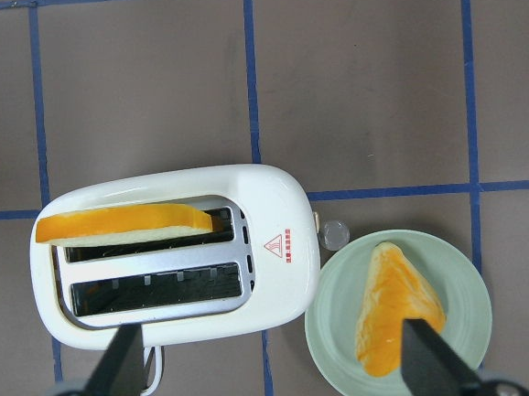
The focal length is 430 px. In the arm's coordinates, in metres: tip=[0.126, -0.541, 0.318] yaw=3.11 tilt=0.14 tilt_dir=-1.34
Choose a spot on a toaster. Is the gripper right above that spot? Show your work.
Toaster: at (242, 277)
Spot straight below the gripper: (263, 258)
Gap right in the picture ≈ -0.016 m
Gap up in the picture ≈ -0.014 m
Picture right, in the arm's axes = (cos(yaw), sin(yaw)) = (cos(3.11), sin(3.11)) = (-1.000, 0.032)
Picture up, in the arm's axes = (-sin(yaw), cos(yaw)) = (-0.032, -1.000)
Move = gap right · picture right + gap up · picture up = -0.016 · (-1.000, 0.032) + (-0.014) · (-0.032, -1.000) = (0.016, 0.013) m
Target = tip + move = (0.126, -0.541) + (0.016, 0.013) = (0.142, -0.528) m
Distance to move = √(0.016² + 0.013²) = 0.021 m
Lined up (within 0.02 m)? 0.021 ≥ 0.02, so no
